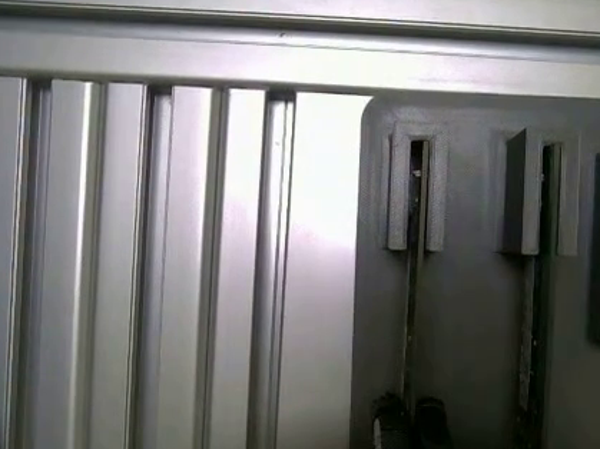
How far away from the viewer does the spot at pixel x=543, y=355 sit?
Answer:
That's 6.2 inches.
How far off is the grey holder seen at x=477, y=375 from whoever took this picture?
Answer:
Close to 6.6 inches.
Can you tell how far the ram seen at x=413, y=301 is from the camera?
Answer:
Looks like 6.6 inches.
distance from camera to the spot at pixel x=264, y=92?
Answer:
Its depth is about 7.4 inches.
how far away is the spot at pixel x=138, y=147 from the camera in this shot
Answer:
7.5 inches.
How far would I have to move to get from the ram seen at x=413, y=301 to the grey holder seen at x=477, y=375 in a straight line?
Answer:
Looks like 1.2 inches.
